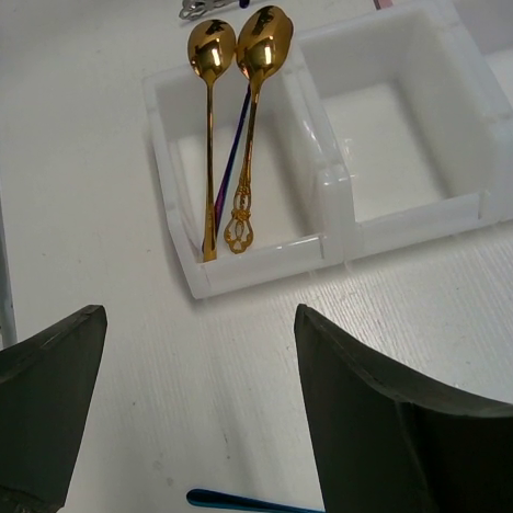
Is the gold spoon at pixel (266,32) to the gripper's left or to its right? Right.
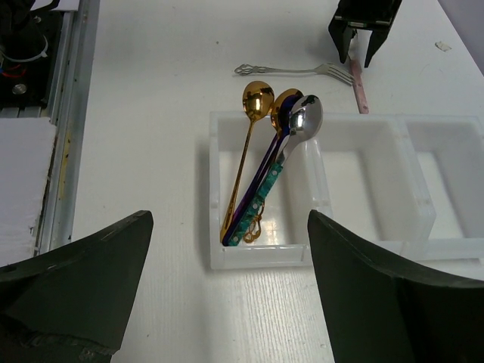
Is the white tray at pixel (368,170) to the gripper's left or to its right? Right.
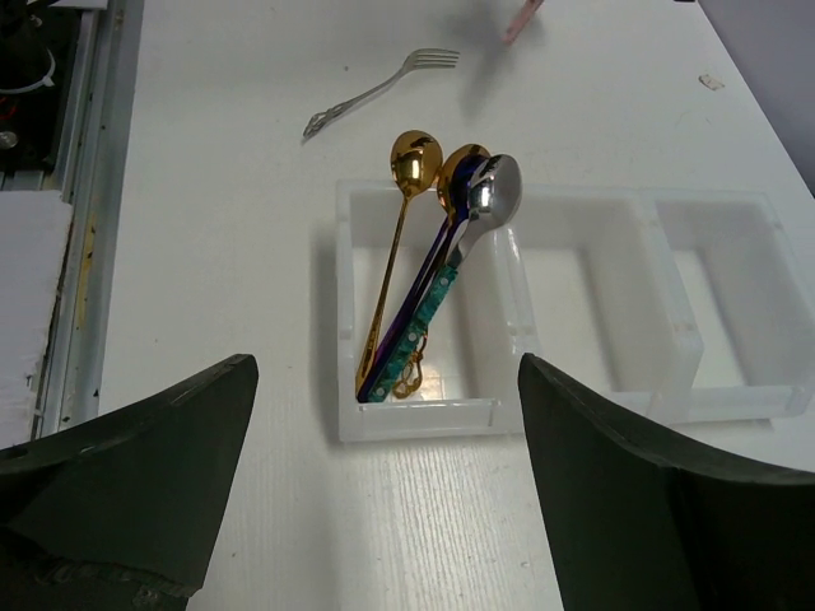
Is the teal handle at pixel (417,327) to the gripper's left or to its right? Right.
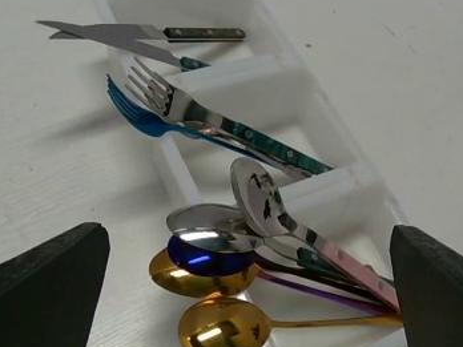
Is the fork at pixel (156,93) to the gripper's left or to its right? Left.
